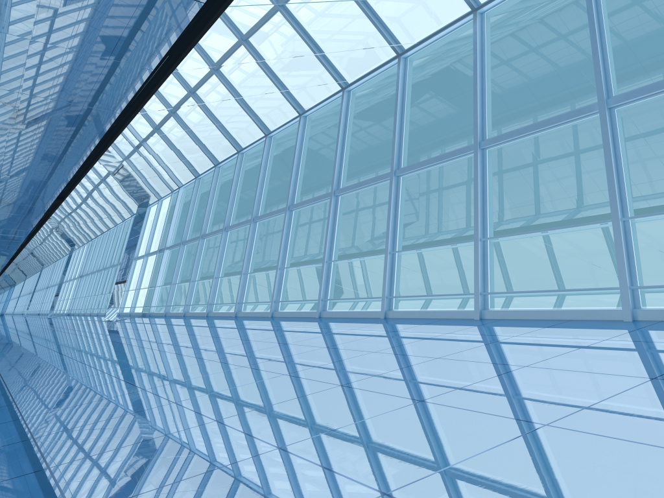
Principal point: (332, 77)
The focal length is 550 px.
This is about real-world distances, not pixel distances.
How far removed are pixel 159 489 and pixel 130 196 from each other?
59.0 feet

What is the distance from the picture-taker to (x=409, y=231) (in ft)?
145

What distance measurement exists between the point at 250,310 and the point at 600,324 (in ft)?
96.2

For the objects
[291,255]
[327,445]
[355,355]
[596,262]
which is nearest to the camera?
[327,445]

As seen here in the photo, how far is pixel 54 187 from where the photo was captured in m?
13.8

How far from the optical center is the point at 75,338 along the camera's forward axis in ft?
44.0

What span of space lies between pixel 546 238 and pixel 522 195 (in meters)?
4.47

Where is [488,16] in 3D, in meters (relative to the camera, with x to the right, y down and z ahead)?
(16.61, -6.51, 58.23)

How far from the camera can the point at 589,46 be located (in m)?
59.2

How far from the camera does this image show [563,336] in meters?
4.99

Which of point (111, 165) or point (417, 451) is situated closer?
point (417, 451)

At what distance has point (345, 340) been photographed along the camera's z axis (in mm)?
6615

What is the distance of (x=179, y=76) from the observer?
24.9 feet

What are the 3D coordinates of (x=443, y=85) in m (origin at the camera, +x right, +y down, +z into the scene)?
(10.82, 0.78, 53.44)

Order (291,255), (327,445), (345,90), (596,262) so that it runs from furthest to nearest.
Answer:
1. (596,262)
2. (291,255)
3. (345,90)
4. (327,445)

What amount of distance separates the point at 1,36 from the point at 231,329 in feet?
21.7

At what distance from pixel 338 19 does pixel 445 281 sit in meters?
42.5

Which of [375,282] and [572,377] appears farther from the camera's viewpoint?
[375,282]

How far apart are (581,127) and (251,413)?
5918cm

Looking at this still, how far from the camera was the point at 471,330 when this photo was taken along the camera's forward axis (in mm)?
6069

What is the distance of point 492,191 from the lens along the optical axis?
5122 cm

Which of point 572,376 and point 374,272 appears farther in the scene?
point 374,272

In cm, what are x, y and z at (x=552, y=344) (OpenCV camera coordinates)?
(188, 228, 468)
